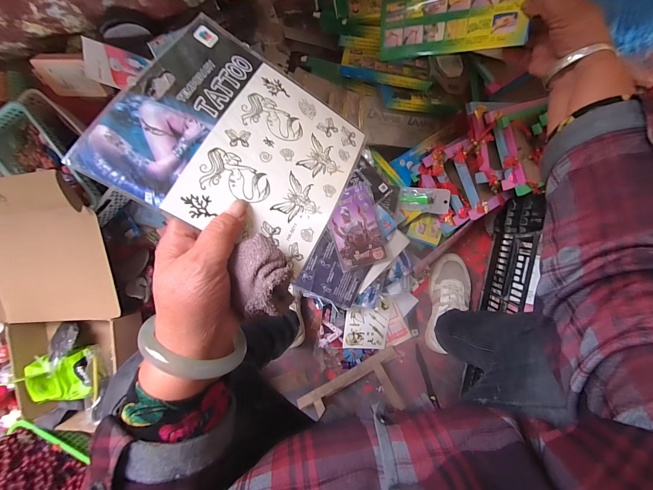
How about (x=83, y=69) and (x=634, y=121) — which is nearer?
(x=634, y=121)

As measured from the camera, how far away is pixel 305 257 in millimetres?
237

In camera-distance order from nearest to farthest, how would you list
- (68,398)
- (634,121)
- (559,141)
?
(634,121), (559,141), (68,398)

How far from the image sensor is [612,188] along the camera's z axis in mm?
263

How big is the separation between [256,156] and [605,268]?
1.001 feet

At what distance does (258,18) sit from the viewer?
58.7 cm

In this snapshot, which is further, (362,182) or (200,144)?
(362,182)

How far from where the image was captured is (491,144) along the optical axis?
56.5 cm

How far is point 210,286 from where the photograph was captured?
0.183 m

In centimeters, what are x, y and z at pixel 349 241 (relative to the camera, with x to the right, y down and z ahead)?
(4.8, -0.7, 61.2)

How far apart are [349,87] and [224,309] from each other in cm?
57.7

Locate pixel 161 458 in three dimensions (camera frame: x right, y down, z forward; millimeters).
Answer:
(-117, 151, 203)

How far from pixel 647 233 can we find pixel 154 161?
390 mm

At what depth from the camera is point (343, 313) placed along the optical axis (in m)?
0.700

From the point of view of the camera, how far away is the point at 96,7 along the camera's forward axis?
55.2 cm

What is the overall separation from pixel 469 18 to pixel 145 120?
1.272 feet

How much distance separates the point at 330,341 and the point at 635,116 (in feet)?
2.053

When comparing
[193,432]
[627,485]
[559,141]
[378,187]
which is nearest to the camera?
[627,485]

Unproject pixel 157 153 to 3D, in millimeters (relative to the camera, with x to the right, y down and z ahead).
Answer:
(-118, -64, 200)

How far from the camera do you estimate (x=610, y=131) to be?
272 millimetres

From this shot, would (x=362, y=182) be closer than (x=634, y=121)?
No

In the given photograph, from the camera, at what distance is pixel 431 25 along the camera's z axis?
372 mm

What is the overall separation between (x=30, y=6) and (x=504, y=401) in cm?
101.8
